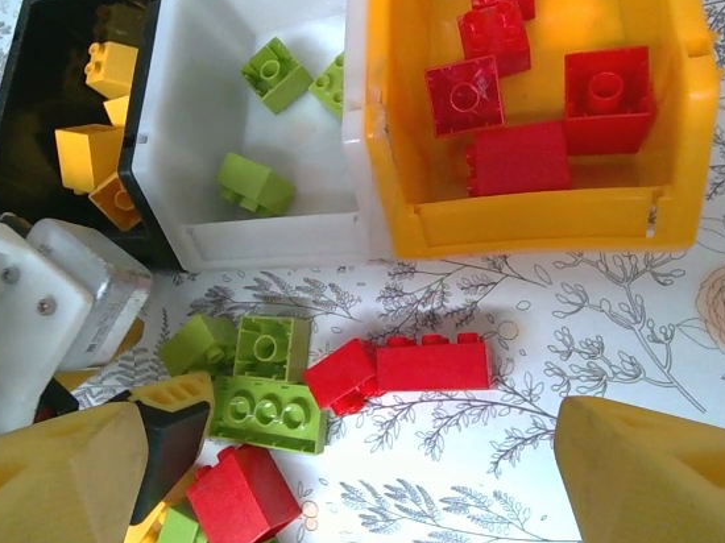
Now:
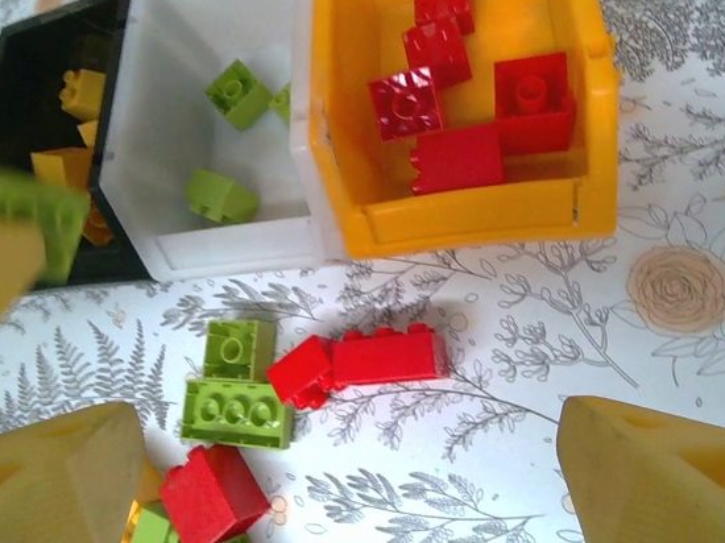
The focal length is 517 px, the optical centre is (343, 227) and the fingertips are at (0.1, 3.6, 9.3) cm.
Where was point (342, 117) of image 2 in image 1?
[398, 109]
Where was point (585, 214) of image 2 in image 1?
[663, 226]
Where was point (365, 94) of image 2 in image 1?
[421, 83]
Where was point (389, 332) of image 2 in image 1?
[438, 340]
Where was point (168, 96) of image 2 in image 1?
[201, 75]
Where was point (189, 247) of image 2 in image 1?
[222, 237]
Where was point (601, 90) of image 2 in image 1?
[700, 93]
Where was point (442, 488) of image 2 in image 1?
[486, 504]
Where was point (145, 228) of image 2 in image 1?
[177, 216]
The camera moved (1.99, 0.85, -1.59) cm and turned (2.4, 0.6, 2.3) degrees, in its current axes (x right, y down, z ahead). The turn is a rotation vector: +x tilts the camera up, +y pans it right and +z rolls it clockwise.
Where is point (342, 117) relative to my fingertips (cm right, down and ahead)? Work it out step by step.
In image 1: (398, 109)
Lens distortion: small
Corrected for the turn = (398, 109) rotated by (-2.4, -0.6, -2.3) degrees = (388, 130)
Shift in x = 388 − 342 = 46 px
Pixels from centre = 388 − 343 = 45 px
Depth = (focal length × move right − pixels from centre × move ahead) ÷ shift = (517 × 1.99 − 45 × (-1.59)) ÷ 46 = (1028.83 − (-71.55)) ÷ 46 = 1100.38 ÷ 46 = 23.9 cm
Right of the camera = (x − centre x) × depth ÷ focal length = (342 − 343) × 23.9 ÷ 517 = 0.0 cm
Down from the camera = (y − centre y) × depth ÷ focal length = (117 − 227) × 23.9 ÷ 517 = -5.1 cm
From the fingertips = (right, down, depth) − fingertips = (0.0, -5.1, 23.9) − (0.1, 3.6, 9.3) = (-0.1, -8.7, 14.6) cm
Between the fingers? no
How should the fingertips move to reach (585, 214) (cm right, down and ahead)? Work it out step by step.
In image 1: (663, 226)
Lens distortion: small
Corrected for the turn = (663, 226) rotated by (-2.4, -0.6, -2.3) degrees = (656, 235)
Shift in x = 656 − 585 = 71 px
Pixels from centre = 656 − 343 = 313 px
Depth = (focal length × move right − pixels from centre × move ahead) ÷ shift = (517 × 1.99 − 313 × (-1.59)) ÷ 71 = (1028.83 − (-497.67)) ÷ 71 = 1526.5 ÷ 71 = 21.5 cm
Right of the camera = (x − centre x) × depth ÷ focal length = (585 − 343) × 21.5 ÷ 517 = 10.1 cm
Down from the camera = (y − centre y) × depth ÷ focal length = (214 − 227) × 21.5 ÷ 517 = -0.5 cm
From the fingertips = (right, down, depth) − fingertips = (10.1, -0.5, 21.5) − (0.1, 3.6, 9.3) = (10.0, -4.1, 12.2) cm
Between the fingers? no
